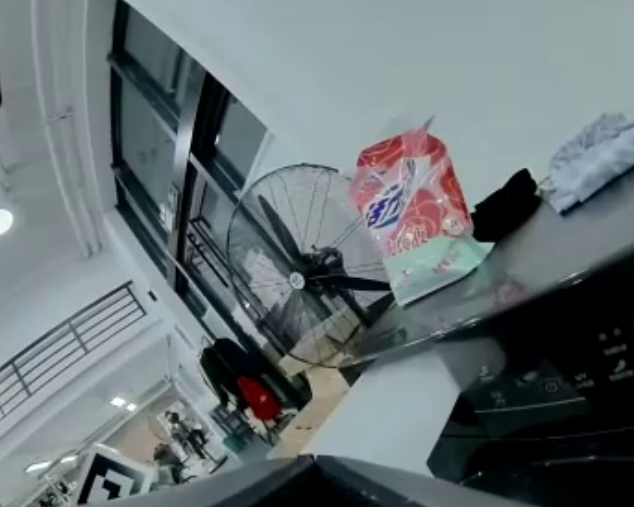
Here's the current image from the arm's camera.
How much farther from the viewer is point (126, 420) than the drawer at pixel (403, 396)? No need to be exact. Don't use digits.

Three hundred fifty-three centimetres

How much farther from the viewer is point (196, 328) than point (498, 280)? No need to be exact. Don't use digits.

Three hundred eighty-nine centimetres

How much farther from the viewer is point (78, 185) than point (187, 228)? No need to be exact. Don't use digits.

Eighty-six centimetres

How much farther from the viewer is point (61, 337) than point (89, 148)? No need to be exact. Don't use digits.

Fifty-one centimetres

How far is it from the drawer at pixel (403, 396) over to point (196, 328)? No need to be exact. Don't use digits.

Four hundred forty-seven centimetres

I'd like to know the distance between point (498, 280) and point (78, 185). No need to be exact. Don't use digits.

Five hundred sixty centimetres

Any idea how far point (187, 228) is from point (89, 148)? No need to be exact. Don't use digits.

Two hundred twenty-five centimetres

